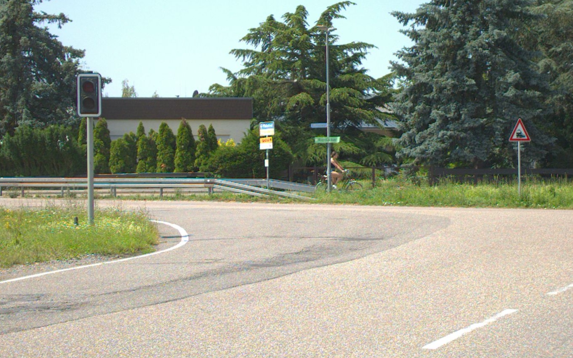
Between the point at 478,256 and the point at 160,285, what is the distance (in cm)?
571

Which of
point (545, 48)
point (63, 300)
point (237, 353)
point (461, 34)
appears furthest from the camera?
point (545, 48)

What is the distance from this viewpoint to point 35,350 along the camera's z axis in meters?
10.9

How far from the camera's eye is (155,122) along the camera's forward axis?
65.8 meters

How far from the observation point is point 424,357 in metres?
10.7

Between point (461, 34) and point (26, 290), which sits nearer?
point (26, 290)

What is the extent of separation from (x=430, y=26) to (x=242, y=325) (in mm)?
56558

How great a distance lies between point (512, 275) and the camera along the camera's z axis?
57.1 feet

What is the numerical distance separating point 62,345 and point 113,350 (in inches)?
21.2

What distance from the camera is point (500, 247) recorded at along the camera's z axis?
71.7 ft

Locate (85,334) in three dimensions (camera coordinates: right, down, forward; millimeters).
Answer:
(-1636, 1263, 11888)

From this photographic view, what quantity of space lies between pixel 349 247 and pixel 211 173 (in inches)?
1654

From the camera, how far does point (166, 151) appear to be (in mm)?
65337

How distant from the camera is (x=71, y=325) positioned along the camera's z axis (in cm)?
1243

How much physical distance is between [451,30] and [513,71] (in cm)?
336

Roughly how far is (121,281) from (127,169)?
48928mm

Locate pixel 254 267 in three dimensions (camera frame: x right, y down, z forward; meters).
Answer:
(-0.41, 1.13, 18.62)

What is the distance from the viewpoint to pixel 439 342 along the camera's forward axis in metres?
11.6

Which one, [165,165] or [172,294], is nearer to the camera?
[172,294]

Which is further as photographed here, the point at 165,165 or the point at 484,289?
the point at 165,165

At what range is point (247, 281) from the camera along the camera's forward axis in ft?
54.5

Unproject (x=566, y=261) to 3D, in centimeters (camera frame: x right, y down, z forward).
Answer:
(373, 110, 1929)

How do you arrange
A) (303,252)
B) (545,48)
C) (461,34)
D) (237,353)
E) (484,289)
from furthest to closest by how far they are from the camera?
(545,48) > (461,34) > (303,252) > (484,289) > (237,353)
